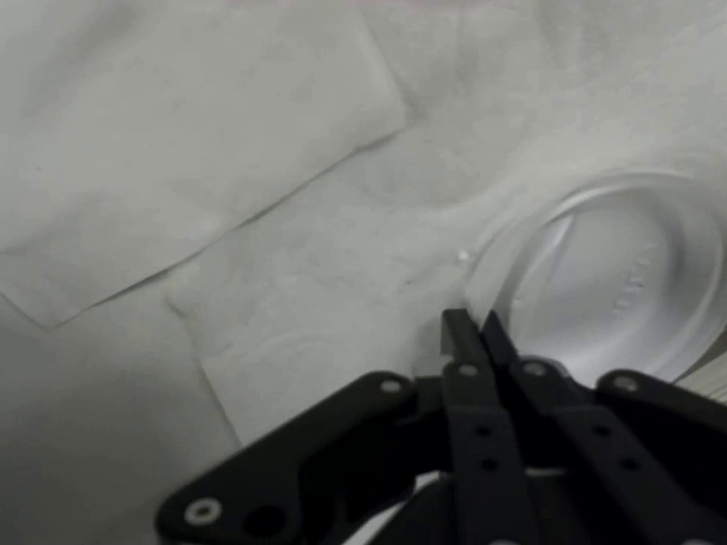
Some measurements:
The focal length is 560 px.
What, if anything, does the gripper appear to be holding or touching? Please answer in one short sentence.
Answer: The gripper's tips appear to be at the rim of a clear, round plastic object.
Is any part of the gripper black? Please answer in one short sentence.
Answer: Yes, the gripper has black parts.
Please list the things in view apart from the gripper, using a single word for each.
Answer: Sheets, container
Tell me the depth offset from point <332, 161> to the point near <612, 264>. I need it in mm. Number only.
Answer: 28
